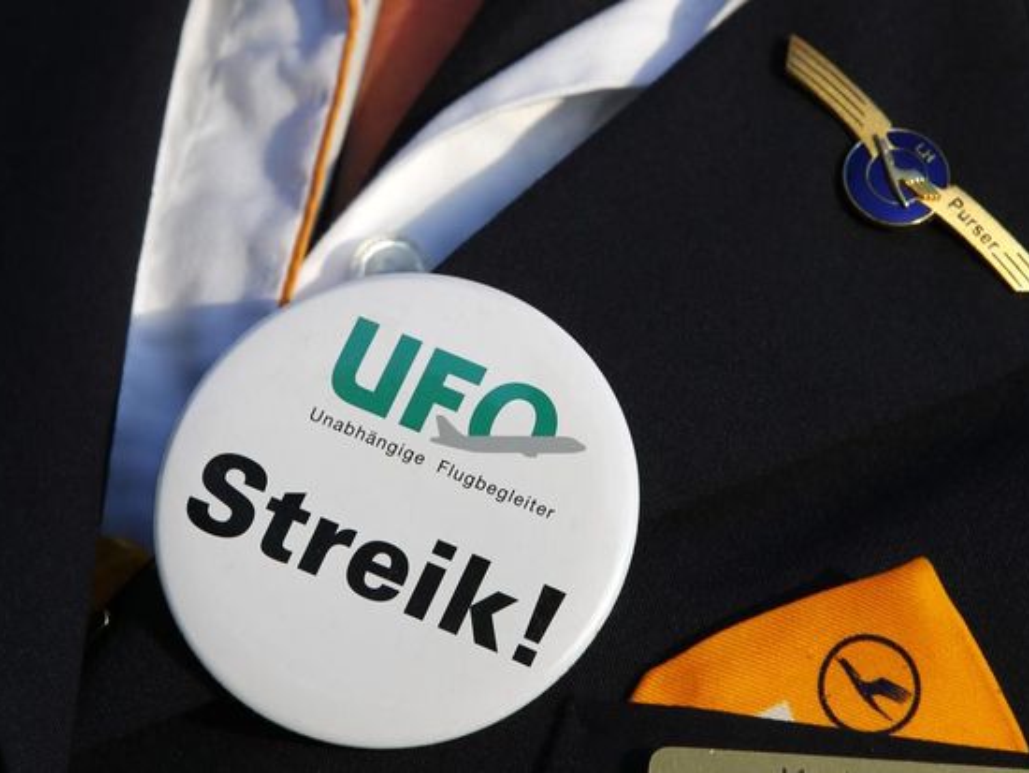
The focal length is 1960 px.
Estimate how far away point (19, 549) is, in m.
0.305
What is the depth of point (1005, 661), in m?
0.314
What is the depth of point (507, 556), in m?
0.284
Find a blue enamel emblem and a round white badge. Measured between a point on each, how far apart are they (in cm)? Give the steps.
Blue enamel emblem: pixel (878, 182), depth ≈ 32.4 cm
Round white badge: pixel (397, 511), depth ≈ 28.6 cm
Difference in the image plane ≈ 9.3 cm
Depth difference = 32.4 - 28.6 = 3.8 cm
Distance = √(difference in the image plane² + depth difference²) = √(9.3² + 3.8²) = 10.0 cm
